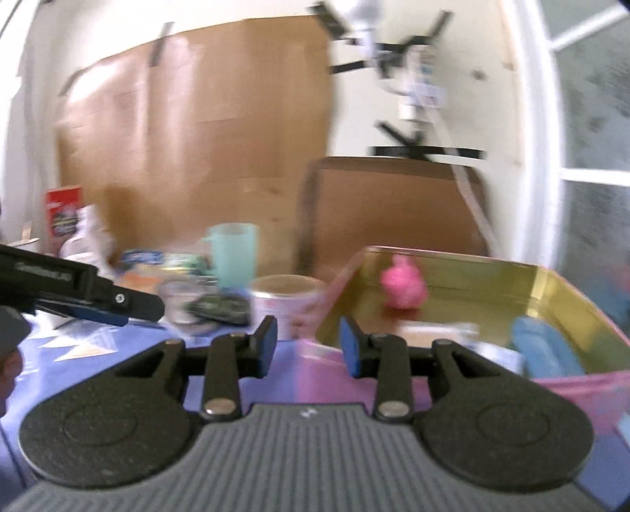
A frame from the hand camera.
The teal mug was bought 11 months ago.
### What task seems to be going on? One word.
Sorting

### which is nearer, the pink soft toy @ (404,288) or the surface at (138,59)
the pink soft toy @ (404,288)

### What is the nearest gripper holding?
It isn't holding anything; its jaws are open and empty.

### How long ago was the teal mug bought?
The teal mug was bought 11 months ago.

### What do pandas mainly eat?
Pandas mainly eat bamboo.

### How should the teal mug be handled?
Grip it gently by its sides and keep it upright.

